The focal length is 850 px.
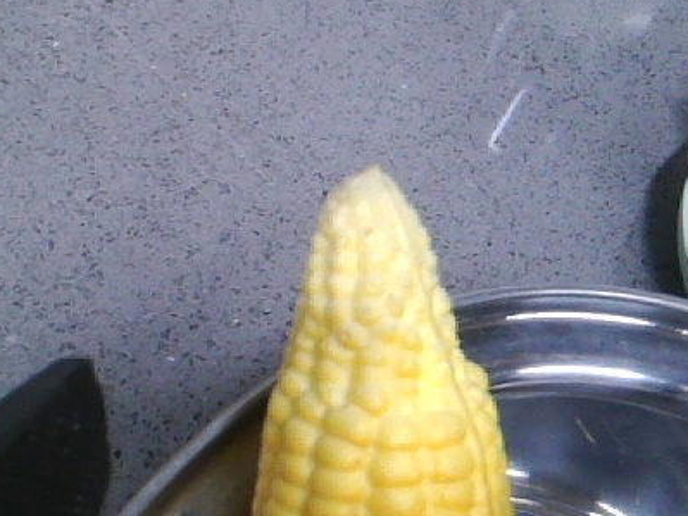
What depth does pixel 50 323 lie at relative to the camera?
29.3 centimetres

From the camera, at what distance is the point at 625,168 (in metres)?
0.400

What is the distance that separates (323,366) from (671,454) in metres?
0.118

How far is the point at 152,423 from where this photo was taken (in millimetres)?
285

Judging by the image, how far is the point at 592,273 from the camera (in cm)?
36.2

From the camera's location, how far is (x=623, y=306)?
0.190m

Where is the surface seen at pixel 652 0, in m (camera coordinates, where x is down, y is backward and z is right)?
(-0.149, -0.477, 0.179)

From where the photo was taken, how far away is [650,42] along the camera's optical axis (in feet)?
1.495

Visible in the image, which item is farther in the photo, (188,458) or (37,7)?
(37,7)

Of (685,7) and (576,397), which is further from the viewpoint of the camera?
(685,7)

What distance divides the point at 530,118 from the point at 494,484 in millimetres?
296

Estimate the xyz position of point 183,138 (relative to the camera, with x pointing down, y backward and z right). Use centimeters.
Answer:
(-4.8, -34.3, -6.4)

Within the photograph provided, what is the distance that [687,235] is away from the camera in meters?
0.351

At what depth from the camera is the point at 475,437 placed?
12.9 centimetres

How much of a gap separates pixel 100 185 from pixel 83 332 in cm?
5.9

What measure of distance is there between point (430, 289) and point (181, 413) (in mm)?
175

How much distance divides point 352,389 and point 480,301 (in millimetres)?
61

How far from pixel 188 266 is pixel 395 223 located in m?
0.194

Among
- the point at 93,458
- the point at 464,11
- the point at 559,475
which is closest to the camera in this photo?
the point at 93,458

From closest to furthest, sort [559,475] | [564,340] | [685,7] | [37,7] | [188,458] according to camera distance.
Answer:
[188,458] < [564,340] < [559,475] < [37,7] < [685,7]

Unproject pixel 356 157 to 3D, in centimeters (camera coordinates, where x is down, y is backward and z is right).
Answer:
(-4.3, -36.1, 0.5)

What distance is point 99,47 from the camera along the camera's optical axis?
0.356 meters

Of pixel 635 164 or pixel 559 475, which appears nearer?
pixel 559 475
